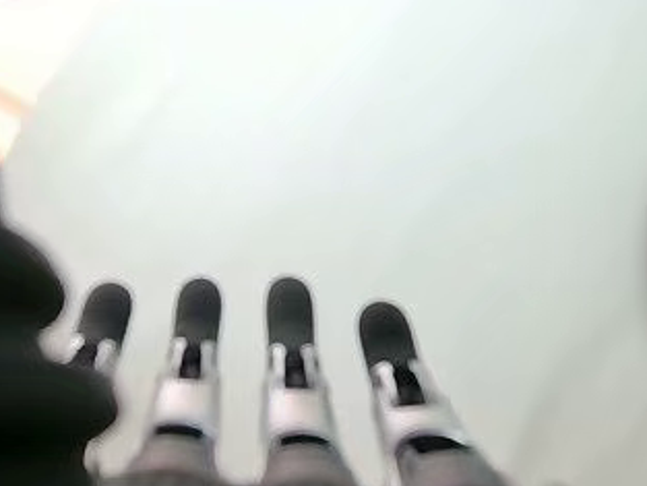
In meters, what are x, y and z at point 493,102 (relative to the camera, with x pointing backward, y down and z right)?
(-0.418, -0.089, 0.102)

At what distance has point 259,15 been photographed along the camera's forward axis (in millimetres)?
666

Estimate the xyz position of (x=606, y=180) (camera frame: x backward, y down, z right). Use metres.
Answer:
(-0.367, -0.034, 0.142)

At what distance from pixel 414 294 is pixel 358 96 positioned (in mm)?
177

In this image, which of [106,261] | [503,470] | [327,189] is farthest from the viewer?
[106,261]

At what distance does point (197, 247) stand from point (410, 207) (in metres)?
0.211

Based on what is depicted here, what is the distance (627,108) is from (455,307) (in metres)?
0.137

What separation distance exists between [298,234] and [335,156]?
66mm

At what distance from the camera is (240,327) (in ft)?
1.554

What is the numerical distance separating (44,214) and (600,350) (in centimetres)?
68.3

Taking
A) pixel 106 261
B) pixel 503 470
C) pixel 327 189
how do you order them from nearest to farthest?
pixel 503 470, pixel 327 189, pixel 106 261

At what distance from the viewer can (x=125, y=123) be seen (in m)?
0.763

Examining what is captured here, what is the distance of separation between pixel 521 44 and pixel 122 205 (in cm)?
43.4

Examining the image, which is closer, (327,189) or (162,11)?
(327,189)

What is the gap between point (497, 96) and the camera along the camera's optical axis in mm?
420

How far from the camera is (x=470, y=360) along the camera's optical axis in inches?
14.46

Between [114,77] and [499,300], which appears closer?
[499,300]

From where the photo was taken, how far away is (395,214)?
1.405ft

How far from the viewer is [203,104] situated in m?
0.662

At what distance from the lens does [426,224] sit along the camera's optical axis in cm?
41.2

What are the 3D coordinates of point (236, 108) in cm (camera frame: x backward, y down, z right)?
(-61.1, -13.3, -8.4)

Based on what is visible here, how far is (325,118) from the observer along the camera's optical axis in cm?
51.2
